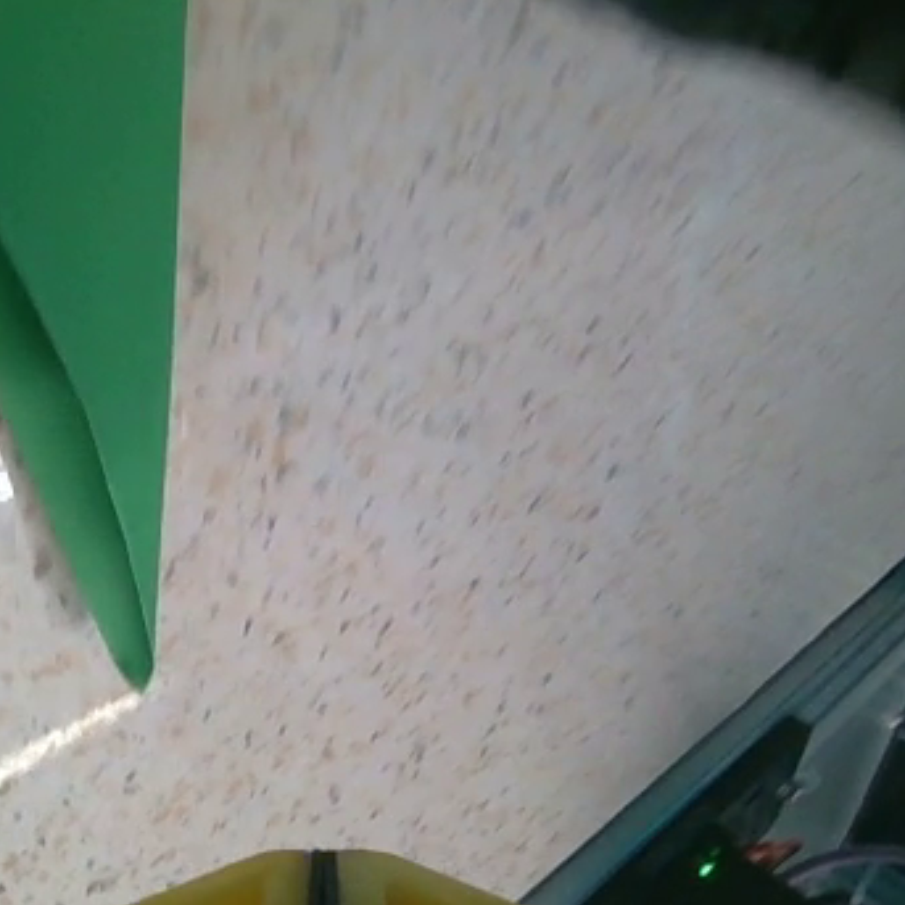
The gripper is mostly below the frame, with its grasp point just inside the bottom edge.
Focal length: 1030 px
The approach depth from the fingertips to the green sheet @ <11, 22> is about 4.5 cm.
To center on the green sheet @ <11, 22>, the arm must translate left.
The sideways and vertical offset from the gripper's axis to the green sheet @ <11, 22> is 3.2 cm to the left and 7.1 cm up.
